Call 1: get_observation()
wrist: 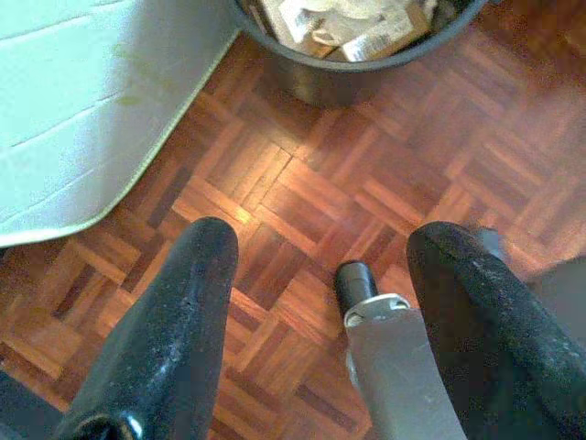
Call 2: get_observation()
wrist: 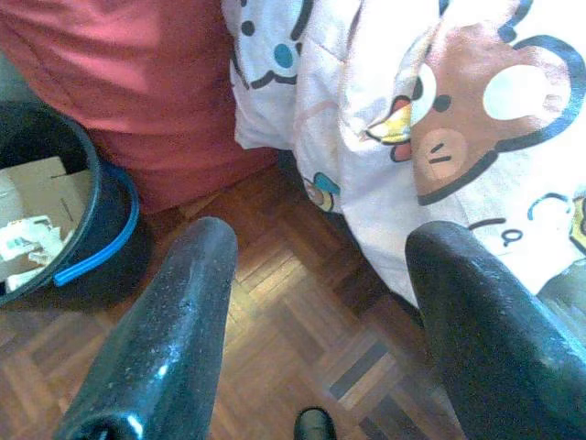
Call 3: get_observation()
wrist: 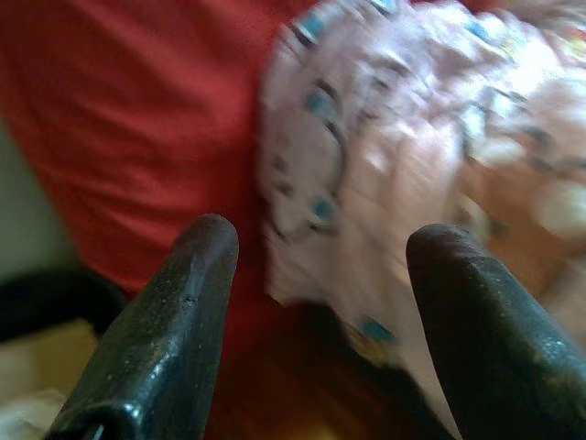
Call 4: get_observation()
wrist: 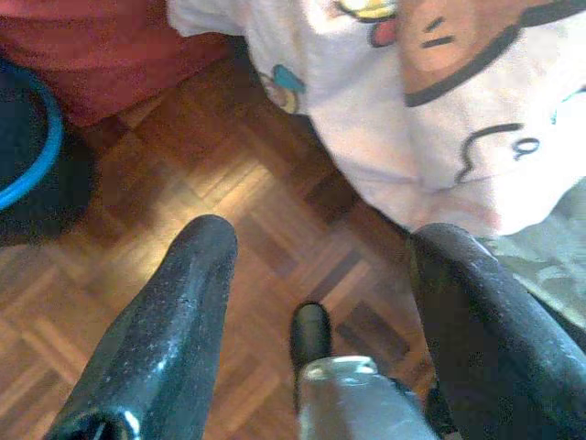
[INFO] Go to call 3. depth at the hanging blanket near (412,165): 39 centimetres
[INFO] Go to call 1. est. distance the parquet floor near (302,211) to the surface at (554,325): 58 centimetres
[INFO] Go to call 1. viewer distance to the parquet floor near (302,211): 64 centimetres
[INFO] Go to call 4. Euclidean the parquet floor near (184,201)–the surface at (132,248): 12 centimetres
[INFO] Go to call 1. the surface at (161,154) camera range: 65 centimetres
